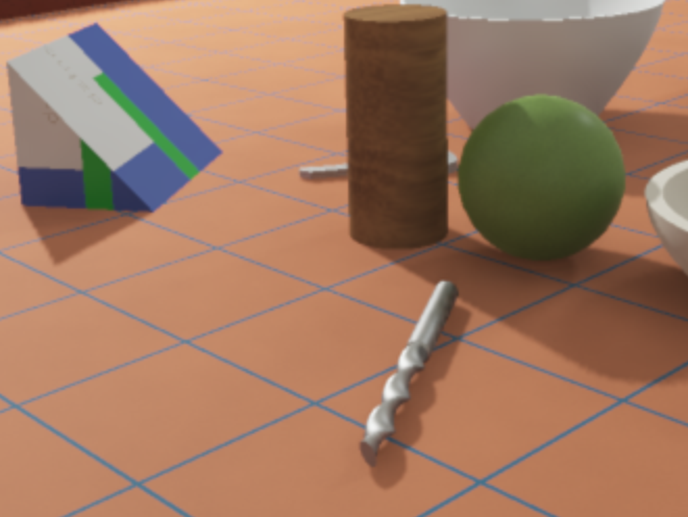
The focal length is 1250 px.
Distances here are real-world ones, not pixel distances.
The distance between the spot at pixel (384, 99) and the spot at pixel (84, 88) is 0.116 meters.
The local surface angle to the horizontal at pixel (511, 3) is 71 degrees.
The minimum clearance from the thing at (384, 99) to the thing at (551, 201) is 0.007 meters.
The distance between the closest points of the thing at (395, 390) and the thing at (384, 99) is 0.037 meters.
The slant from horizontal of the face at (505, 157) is 61 degrees.
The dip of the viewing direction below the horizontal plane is 21 degrees.
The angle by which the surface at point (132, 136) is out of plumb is 44 degrees.
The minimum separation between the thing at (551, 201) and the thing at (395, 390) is 0.022 meters.
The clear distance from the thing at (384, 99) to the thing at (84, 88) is 0.062 meters.
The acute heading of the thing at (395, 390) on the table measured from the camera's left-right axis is 75 degrees.
